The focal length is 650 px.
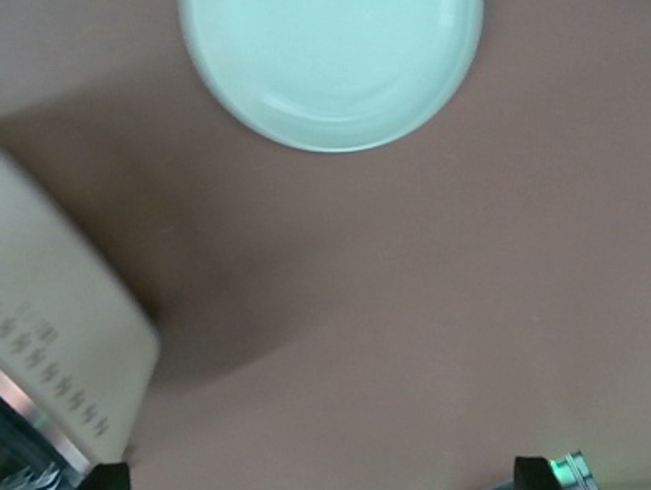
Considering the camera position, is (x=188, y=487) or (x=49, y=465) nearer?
(x=49, y=465)

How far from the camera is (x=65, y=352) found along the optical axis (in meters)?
0.44

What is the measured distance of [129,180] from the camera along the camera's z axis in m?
0.52

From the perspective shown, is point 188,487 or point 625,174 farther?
point 188,487

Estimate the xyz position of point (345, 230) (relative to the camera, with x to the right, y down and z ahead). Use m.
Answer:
(0.017, -0.012, 0.539)

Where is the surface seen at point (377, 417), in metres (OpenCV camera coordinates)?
(0.051, 0.168, 0.633)

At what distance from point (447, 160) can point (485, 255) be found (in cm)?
9.5

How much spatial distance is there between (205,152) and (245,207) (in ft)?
0.18

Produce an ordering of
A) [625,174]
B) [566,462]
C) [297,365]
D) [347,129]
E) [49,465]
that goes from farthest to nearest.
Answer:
[566,462]
[297,365]
[625,174]
[347,129]
[49,465]

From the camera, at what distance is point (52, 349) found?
42.9 centimetres

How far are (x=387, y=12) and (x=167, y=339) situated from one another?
33.8 cm

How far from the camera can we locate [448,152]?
507mm

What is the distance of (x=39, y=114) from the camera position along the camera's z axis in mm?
493

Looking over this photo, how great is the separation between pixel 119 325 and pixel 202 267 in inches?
3.31

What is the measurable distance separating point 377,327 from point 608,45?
11.89 inches

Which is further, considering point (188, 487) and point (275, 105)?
point (188, 487)

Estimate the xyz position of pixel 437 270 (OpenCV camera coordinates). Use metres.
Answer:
(0.097, 0.022, 0.557)

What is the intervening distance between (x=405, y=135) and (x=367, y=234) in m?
0.09

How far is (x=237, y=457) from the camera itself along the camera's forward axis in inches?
25.77

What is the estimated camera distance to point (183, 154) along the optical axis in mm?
508

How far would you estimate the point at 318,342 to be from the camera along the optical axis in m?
0.59

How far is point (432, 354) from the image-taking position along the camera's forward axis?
1.961 feet

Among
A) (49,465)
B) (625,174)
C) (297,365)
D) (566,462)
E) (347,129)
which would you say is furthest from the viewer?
(566,462)
